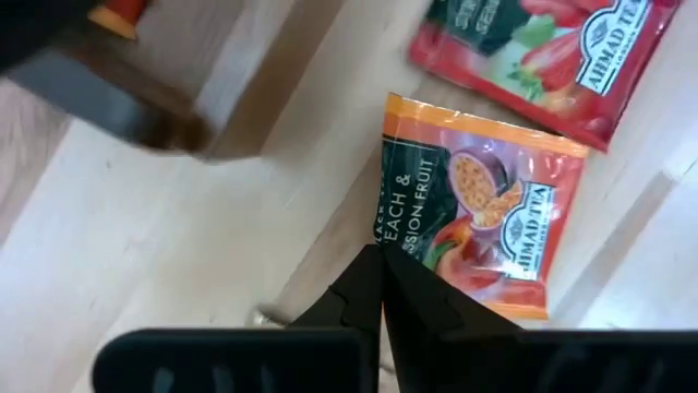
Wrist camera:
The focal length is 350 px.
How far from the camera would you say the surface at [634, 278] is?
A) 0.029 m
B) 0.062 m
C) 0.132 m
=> C)
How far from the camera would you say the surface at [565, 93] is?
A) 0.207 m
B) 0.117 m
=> B)
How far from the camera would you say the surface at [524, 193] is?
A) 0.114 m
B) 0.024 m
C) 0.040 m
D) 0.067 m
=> A)
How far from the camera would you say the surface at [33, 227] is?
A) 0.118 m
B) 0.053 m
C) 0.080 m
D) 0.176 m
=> A)
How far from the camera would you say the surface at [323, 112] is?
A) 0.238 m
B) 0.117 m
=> B)
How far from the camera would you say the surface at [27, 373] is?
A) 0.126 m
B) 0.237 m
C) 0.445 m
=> A)
